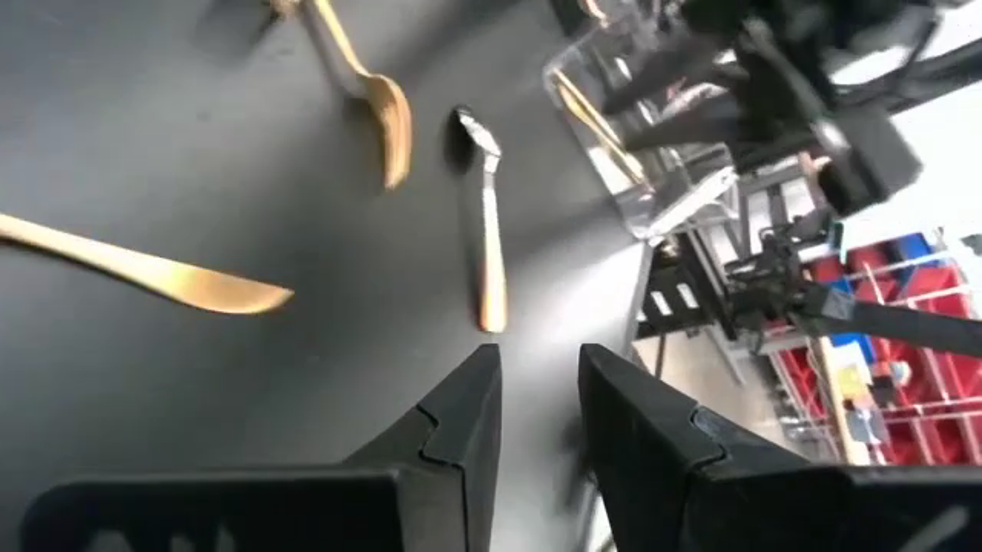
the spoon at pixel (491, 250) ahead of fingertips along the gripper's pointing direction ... 8.5 in
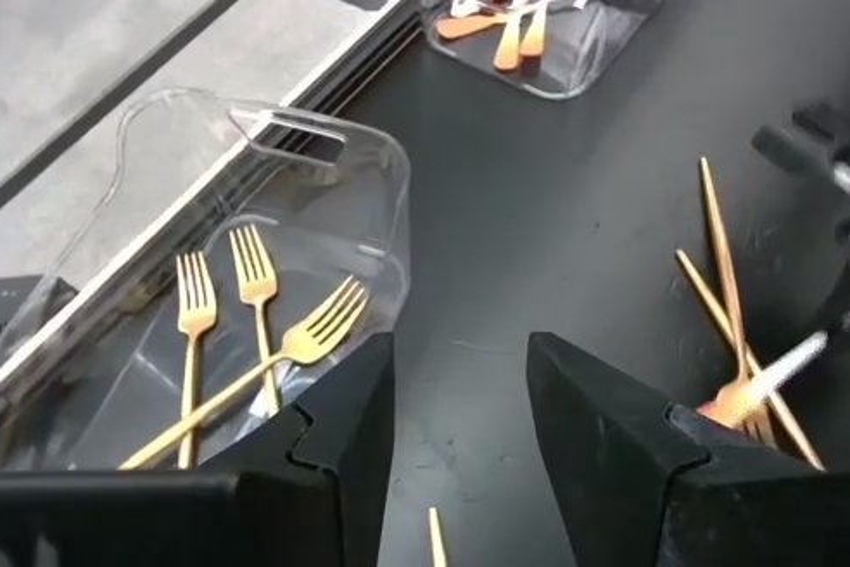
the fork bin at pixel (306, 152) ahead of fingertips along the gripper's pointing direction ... 12.8 in
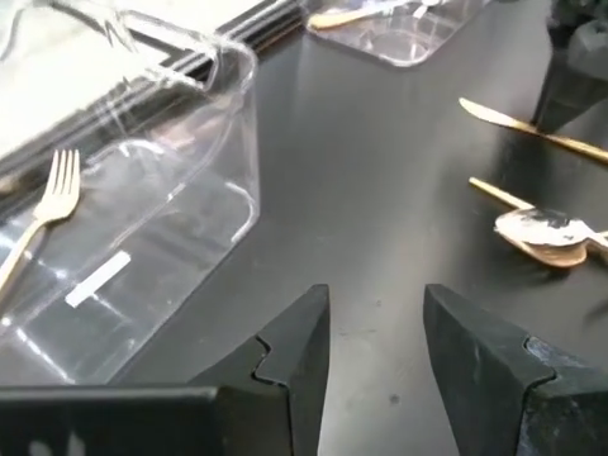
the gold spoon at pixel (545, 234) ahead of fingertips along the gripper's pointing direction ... 5.8 in
